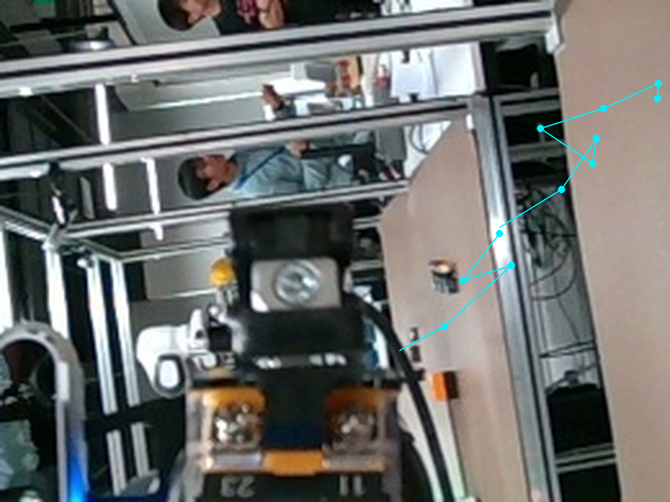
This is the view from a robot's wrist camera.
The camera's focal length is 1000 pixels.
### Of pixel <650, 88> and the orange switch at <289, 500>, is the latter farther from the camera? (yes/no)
no

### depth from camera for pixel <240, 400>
149 millimeters

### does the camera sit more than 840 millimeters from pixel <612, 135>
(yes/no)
yes

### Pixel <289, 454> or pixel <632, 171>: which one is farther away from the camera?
pixel <632, 171>

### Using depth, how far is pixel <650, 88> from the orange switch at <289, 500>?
1013 millimeters

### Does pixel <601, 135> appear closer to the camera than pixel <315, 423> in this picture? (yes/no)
no

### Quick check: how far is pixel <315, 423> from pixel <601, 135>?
1179 millimeters

